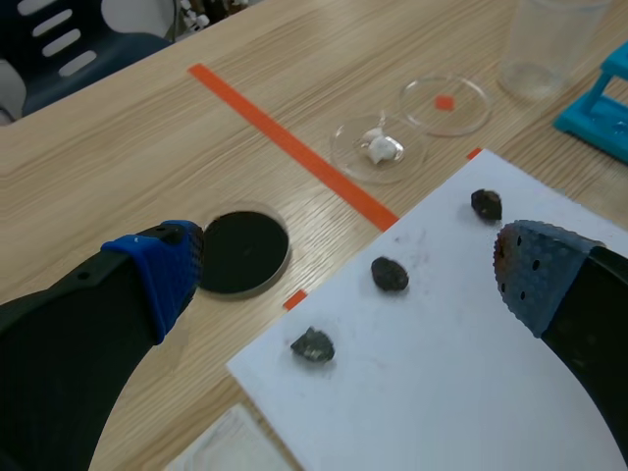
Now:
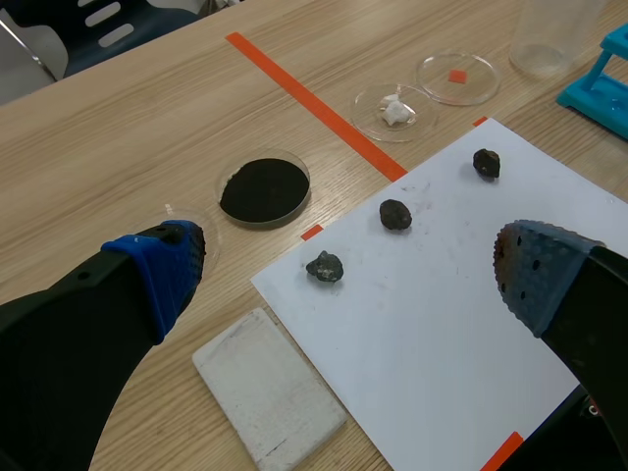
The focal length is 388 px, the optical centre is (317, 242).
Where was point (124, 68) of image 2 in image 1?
[75, 110]
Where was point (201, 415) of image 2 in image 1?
out of view
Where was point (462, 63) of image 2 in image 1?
[448, 87]
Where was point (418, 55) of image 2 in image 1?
[400, 80]
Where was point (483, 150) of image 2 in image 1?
[481, 191]
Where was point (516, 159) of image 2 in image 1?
[518, 196]
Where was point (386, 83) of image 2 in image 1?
[367, 115]
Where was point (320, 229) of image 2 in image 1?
[304, 295]
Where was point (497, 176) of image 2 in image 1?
[499, 218]
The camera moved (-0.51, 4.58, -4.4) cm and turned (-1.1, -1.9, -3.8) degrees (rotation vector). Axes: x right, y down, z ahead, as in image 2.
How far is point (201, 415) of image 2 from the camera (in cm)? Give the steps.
Match in image 1: out of view, so can't triangulate
Depth ≈ 26.2 cm
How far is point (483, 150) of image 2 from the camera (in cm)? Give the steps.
Match in image 1: (481, 191)
Lens distortion: small
Corrected for the turn = (481, 191) rotated by (1.1, 1.9, 3.8) degrees = (500, 194)
Parallax in y = 194 - 150 = 44 px
Pixels from centre = 194 - 242 = -48 px
Depth = (focal length * move down - pixels from centre * move ahead) / parallax = (388 * 4.58 - (-48) * (-4.4)) / 44 = (1777.04 - 211.2) / 44 = 1565.84 / 44 = 35.6 cm
